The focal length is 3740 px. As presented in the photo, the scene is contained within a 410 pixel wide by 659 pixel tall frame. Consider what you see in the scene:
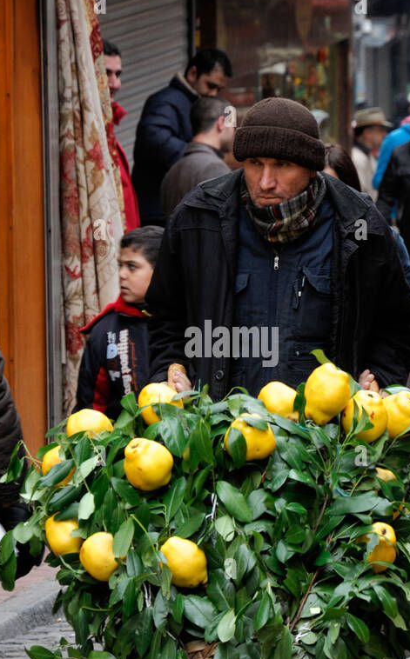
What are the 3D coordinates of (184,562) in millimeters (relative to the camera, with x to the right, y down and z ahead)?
(-49, 546, 8728)

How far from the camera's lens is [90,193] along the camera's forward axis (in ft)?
64.1

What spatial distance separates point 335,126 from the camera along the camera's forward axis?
3088 centimetres

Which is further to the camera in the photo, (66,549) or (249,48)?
(249,48)

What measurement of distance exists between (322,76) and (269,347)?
19408 mm

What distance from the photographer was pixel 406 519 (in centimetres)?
924

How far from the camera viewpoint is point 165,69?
2647 centimetres

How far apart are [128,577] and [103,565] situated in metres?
0.09

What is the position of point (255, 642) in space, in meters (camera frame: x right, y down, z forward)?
(0.12, 0.73, 8.76)

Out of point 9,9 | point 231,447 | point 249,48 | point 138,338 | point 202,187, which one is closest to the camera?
point 231,447

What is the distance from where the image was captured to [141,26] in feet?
82.6

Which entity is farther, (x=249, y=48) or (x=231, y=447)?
(x=249, y=48)

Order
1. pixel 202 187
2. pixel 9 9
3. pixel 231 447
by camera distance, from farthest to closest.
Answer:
pixel 9 9 > pixel 202 187 > pixel 231 447

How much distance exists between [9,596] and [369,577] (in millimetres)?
7518

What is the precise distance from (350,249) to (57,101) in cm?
934

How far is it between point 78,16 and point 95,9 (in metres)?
0.79

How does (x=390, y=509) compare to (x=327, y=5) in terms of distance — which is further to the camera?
(x=327, y=5)

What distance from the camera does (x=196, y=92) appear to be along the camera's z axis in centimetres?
2195

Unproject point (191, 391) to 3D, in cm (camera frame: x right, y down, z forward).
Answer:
(-3, 16, 933)

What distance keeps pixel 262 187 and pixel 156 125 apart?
11160 millimetres

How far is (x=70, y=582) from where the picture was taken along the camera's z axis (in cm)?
914

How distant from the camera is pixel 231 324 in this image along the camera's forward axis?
1014cm

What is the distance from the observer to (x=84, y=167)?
19551 millimetres
